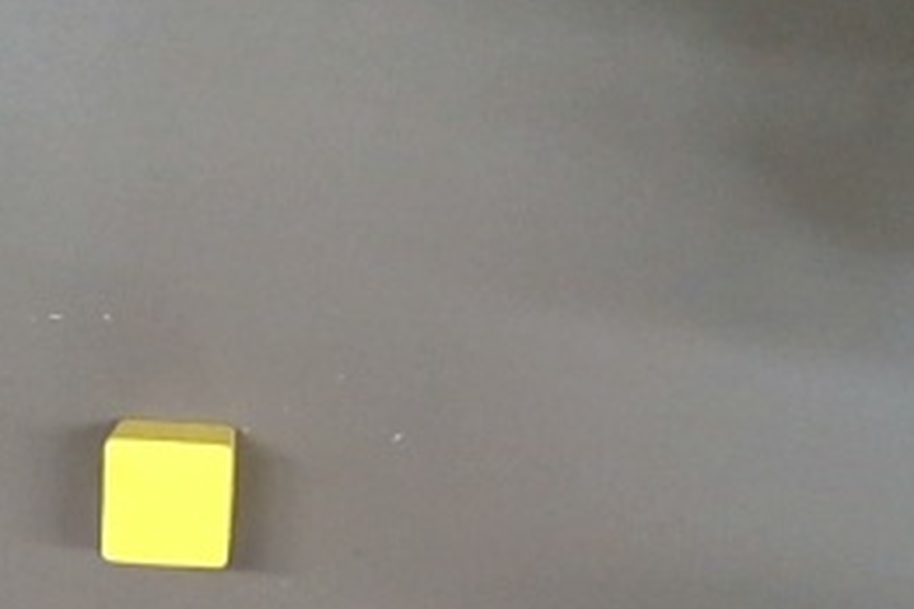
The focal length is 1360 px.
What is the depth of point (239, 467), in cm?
57.0
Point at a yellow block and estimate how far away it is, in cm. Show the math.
Location: (166, 477)
Edge pixels: (164, 566), (172, 426)
Apparent size = √((172 - 164)² + (566 - 426)²) = 140 px
Real size ≈ 5.4 cm
Distance = focal length · real size / apparent size = 1360 · 5.4 / 140 = 52.5 cm
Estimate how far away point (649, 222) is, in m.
0.55
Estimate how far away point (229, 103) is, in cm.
54.1
